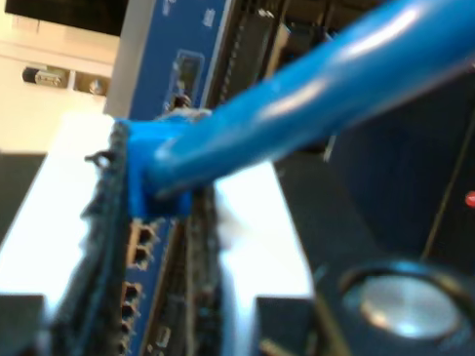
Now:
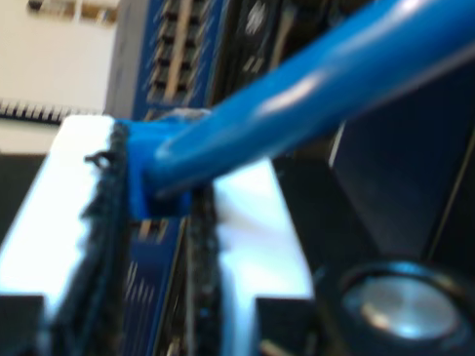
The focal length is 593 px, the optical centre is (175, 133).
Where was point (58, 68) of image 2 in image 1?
[49, 135]
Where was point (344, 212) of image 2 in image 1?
on the gripper
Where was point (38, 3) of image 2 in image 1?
[34, 70]
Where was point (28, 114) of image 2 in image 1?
hidden
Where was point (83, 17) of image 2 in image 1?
[77, 85]
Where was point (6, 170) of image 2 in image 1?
on the gripper
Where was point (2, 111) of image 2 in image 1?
out of view
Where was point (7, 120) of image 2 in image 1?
out of view
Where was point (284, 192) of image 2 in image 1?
on the gripper
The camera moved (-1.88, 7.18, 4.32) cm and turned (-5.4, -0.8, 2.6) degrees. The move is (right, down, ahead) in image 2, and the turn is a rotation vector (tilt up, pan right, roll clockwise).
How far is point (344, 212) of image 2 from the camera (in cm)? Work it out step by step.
Same point in image 1: it moves with the camera, so can't triangulate
Depth by eye ≈ 7.9 cm
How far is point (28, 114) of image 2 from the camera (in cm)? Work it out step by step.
Same point in image 1: hidden, so can't triangulate
Depth by eye ≈ 120.6 cm
